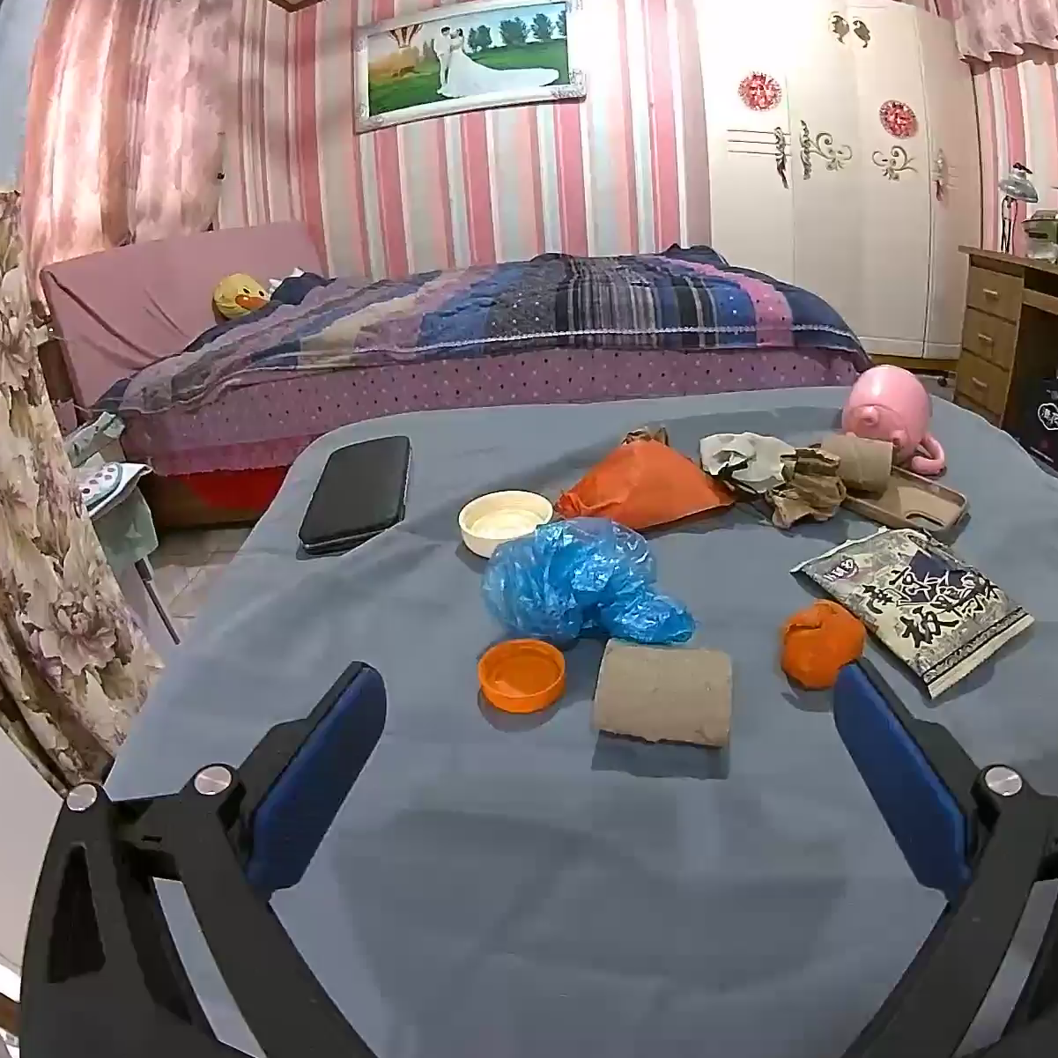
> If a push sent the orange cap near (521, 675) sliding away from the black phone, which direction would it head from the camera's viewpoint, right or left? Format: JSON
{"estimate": "right"}
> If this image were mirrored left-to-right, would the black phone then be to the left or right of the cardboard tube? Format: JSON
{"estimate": "right"}
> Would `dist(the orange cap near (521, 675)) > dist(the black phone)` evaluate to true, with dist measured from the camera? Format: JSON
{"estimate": "no"}
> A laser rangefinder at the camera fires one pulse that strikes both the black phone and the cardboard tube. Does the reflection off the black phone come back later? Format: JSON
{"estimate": "yes"}
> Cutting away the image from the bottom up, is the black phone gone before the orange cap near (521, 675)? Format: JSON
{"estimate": "no"}
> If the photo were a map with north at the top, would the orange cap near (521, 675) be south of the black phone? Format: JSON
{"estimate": "yes"}
